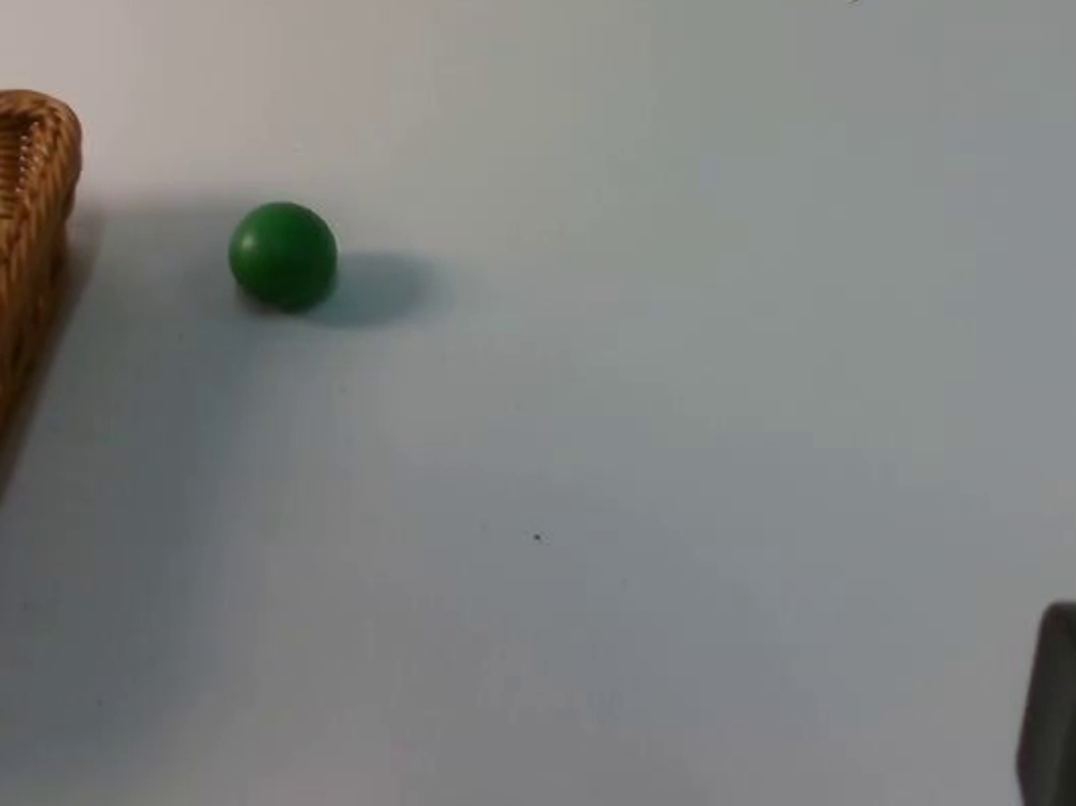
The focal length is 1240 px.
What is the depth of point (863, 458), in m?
0.457
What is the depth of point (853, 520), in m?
0.439
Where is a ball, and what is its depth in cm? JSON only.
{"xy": [281, 255], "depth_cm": 50.3}
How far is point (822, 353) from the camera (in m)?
0.494
